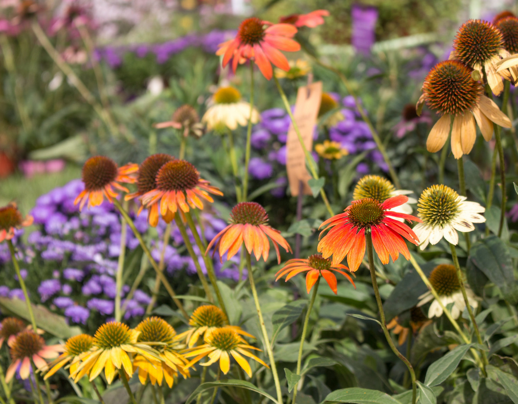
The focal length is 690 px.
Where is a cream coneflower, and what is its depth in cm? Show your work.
Pixel: (458, 107)
Endpoints: (439, 63), (471, 150)
Size in the image = √((471 - 439)² + (150 - 63)²) = 93 px
Real size ≈ 8.1 cm
Distance = focal length × real size / size in the image = 690 × 8.1 / 93 = 60.1 cm
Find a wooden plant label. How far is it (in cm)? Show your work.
Pixel: (306, 133)
Endpoints: (293, 195), (309, 84)
Size in the image = √((309 - 293)² + (195 - 84)²) = 112 px
Real size ≈ 13.7 cm
Distance = focal length × real size / size in the image = 690 × 13.7 / 112 = 84.4 cm
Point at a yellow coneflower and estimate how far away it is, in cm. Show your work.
Pixel: (112, 352)
Endpoints: (70, 375), (138, 335)
Size in the image = √((138 - 70)² + (375 - 335)²) = 79 px
Real size ≈ 6.7 cm
Distance = focal length × real size / size in the image = 690 × 6.7 / 79 = 58.5 cm
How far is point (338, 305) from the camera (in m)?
0.826
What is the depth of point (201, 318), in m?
0.647
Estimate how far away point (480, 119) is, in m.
0.604
